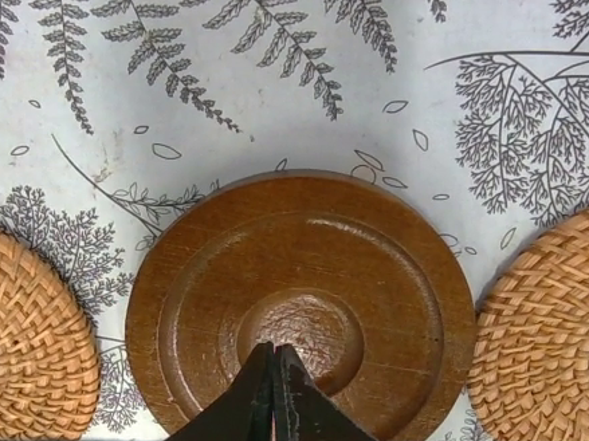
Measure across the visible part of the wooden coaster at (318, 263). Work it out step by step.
Real span ≈ 10.3 cm
Opposite edges: (131, 296), (472, 311)
Span in pixels = √((472 - 131)² + (311 - 296)²) = 341 px
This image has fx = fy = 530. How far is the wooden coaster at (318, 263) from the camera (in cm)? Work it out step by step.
Depth = focal length × real span / span in pixels = 530 × 10.3 / 341 = 16.0 cm
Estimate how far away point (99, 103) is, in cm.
14.9
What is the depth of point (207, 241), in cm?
15.2
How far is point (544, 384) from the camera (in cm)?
17.5
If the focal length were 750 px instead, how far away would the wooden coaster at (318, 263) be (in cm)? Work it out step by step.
Depth = focal length × real span / span in pixels = 750 × 10.3 / 341 = 22.7 cm
